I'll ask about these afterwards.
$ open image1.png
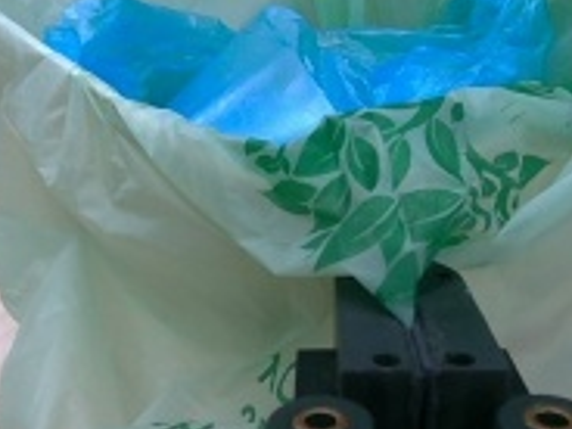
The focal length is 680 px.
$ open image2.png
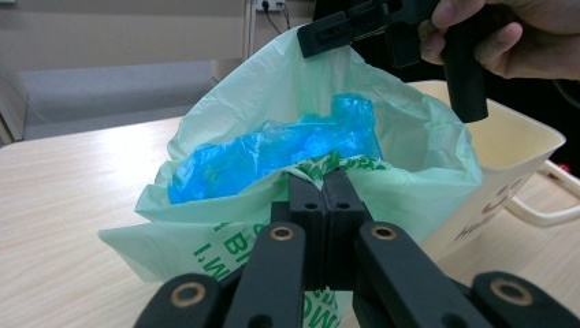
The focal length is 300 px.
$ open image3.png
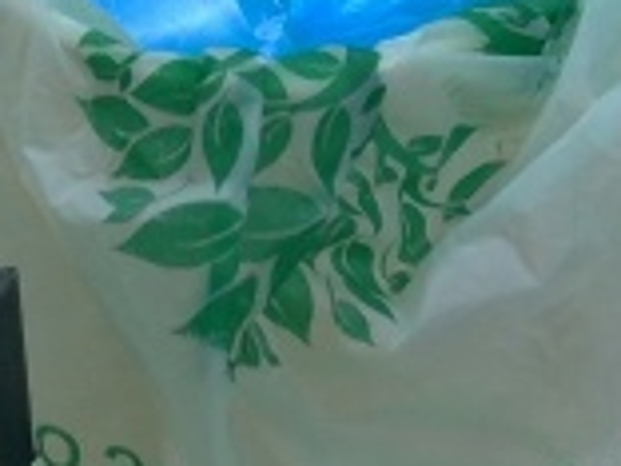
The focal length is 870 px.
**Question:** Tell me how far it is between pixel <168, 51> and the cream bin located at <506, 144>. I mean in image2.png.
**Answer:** About 1584 mm.

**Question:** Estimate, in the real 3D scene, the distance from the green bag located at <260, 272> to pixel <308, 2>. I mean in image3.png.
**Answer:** It's about 99 mm.

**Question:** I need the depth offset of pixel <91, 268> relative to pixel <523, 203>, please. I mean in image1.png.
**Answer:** Just about 39 mm.

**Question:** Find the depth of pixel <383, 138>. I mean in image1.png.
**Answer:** Pixel <383, 138> sits about 97 mm away.

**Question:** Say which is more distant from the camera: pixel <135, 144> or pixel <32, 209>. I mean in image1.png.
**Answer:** Pixel <32, 209> is more distant.

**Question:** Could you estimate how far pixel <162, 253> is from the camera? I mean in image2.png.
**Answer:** It's about 127 mm away.

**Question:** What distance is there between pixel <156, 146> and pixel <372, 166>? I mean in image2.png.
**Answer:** 382 mm or so.

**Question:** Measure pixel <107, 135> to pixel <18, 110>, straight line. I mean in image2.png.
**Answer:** Close to 1465 mm.

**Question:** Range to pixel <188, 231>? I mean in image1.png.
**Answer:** It's about 114 mm away.

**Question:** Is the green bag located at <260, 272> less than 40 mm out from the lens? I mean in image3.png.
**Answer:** no

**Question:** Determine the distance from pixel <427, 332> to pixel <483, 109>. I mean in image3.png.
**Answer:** My estimate is 30 mm.

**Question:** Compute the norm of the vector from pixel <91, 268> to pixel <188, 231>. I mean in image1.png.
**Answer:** About 43 mm, straight-line.

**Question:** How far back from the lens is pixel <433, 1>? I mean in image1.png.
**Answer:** Roughly 232 mm from the viewpoint.

